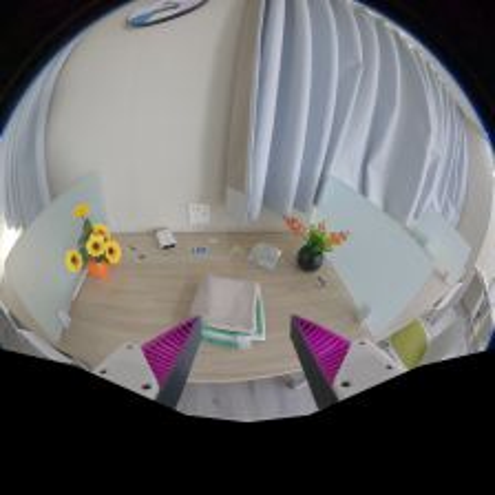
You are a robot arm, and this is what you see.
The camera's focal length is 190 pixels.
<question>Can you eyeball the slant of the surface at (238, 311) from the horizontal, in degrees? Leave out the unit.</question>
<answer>3</answer>
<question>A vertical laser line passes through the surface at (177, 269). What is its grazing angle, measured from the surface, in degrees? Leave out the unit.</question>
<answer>90</answer>
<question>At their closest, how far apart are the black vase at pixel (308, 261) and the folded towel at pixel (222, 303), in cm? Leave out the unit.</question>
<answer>20.0</answer>
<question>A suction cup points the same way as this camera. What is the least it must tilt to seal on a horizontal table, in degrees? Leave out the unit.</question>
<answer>53</answer>
